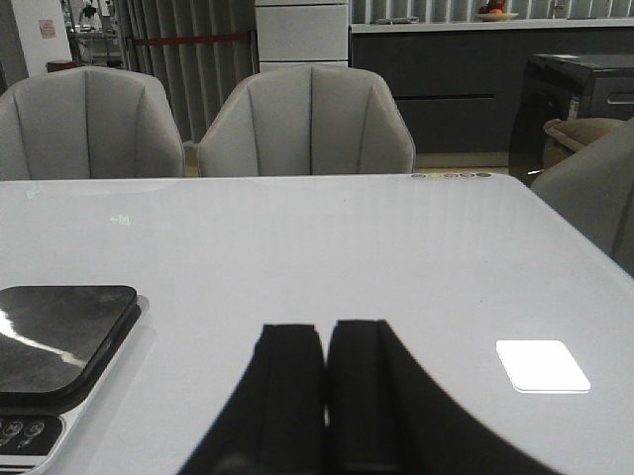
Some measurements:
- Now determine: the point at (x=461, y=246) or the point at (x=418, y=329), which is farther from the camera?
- the point at (x=461, y=246)
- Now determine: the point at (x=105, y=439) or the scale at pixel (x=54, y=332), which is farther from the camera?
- the scale at pixel (x=54, y=332)
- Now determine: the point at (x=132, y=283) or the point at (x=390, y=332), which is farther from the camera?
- the point at (x=132, y=283)
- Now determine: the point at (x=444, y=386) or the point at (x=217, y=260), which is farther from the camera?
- the point at (x=217, y=260)
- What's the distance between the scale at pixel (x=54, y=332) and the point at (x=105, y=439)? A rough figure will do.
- about 10 cm
